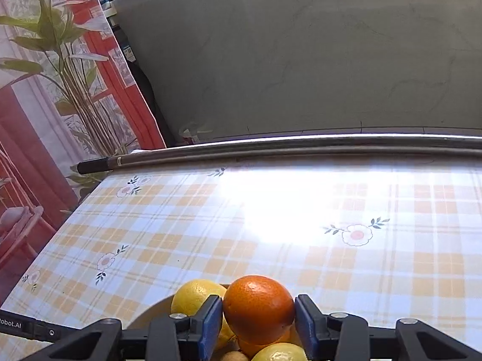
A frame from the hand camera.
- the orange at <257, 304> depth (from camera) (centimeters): 13.0
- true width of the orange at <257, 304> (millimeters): 30
